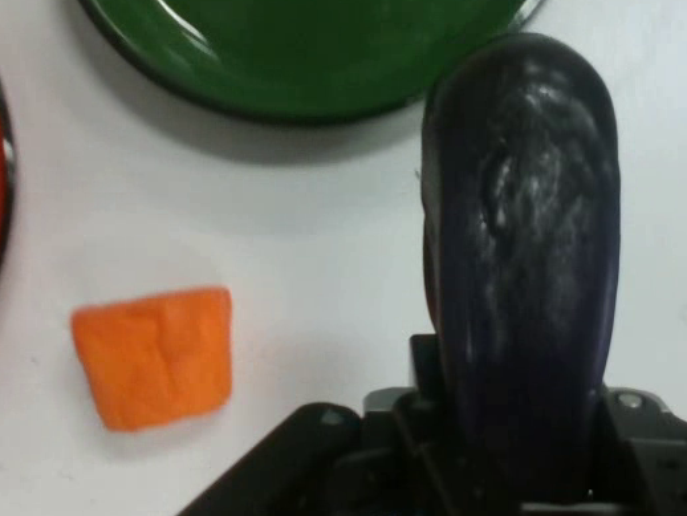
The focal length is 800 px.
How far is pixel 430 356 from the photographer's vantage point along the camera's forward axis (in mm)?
152

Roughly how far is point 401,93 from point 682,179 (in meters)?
0.12

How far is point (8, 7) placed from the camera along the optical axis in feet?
1.17

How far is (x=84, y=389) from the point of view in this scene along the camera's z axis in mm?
336

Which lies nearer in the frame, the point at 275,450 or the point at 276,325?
the point at 275,450

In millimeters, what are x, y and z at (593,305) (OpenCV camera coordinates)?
(42, 8, 133)

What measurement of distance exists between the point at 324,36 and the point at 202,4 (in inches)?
2.06

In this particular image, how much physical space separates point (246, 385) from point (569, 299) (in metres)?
0.22

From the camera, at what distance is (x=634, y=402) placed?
0.14 meters

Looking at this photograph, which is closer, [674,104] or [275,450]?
[275,450]

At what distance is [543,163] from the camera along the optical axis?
0.423 feet

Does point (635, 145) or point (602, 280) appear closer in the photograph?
point (602, 280)

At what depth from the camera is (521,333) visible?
13.3cm

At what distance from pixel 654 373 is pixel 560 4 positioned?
155mm

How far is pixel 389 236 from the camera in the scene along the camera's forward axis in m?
0.33

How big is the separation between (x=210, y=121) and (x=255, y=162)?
27mm

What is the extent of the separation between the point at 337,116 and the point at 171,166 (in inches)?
3.05

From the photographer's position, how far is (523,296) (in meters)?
0.13

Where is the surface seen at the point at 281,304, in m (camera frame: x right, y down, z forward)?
(-0.025, 0.019, 0.331)

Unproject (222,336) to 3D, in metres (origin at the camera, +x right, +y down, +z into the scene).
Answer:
(-0.046, 0.030, 0.310)

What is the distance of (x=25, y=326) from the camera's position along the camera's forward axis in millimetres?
339
